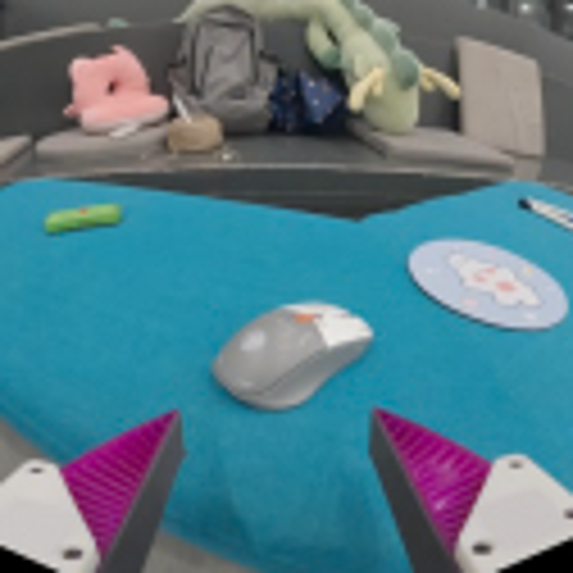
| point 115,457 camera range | 0.12 metres |
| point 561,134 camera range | 1.52 metres |
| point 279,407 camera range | 0.25 metres |
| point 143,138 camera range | 0.96 metres |
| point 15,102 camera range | 1.10 metres |
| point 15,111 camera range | 1.11 metres |
